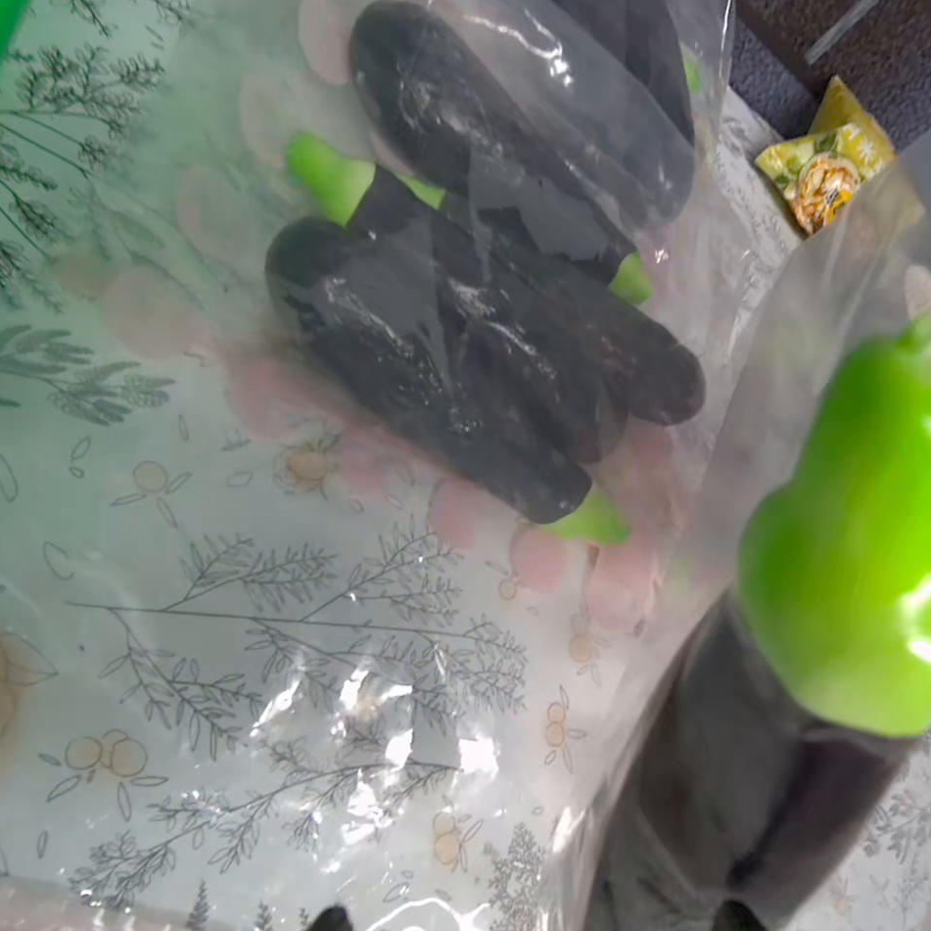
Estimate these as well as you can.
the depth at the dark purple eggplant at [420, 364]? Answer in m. I'd say 0.222 meters.
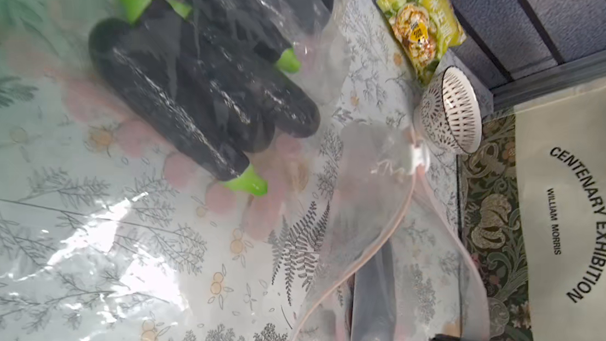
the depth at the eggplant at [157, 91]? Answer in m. I'd say 0.249 meters.
